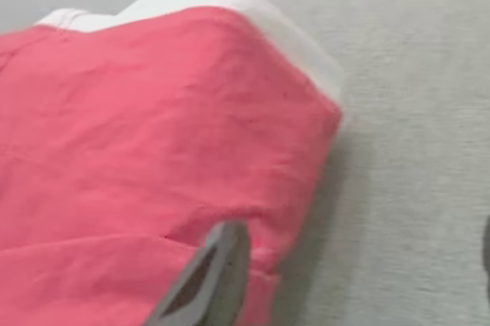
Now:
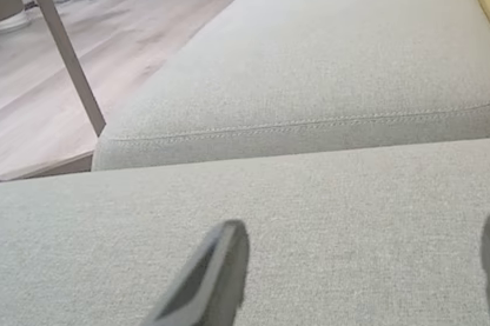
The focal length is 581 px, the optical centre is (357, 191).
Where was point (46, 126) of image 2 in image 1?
out of view
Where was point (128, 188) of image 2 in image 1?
out of view
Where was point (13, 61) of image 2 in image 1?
out of view
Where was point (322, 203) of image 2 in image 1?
out of view
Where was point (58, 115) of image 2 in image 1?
out of view
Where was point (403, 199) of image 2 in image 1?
out of view
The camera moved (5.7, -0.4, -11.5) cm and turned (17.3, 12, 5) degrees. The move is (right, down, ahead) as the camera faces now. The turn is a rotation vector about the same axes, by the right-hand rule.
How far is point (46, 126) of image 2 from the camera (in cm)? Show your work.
Match in image 1: out of view, so can't triangulate
Estimated depth ≈ 179.1 cm
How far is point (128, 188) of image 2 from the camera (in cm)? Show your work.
Match in image 1: out of view, so can't triangulate
Estimated depth ≈ 48.8 cm
